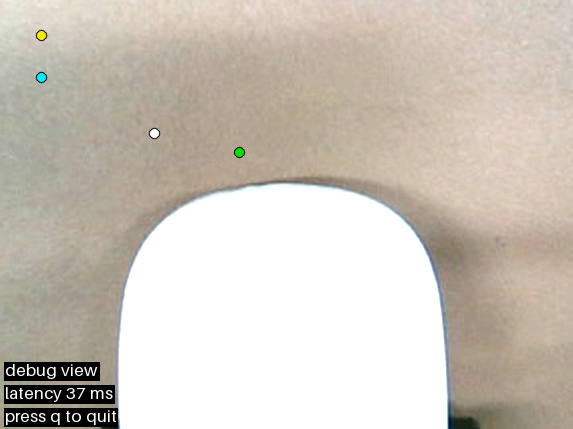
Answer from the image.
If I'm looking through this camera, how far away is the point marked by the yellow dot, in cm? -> 14.0 cm
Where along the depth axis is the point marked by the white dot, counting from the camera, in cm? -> 14.4 cm
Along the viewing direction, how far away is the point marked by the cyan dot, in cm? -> 14.2 cm
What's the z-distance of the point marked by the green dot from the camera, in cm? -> 14.4 cm
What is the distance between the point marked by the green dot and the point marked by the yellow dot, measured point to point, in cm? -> 4.1 cm
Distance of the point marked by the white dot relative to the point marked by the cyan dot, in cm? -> 2.2 cm
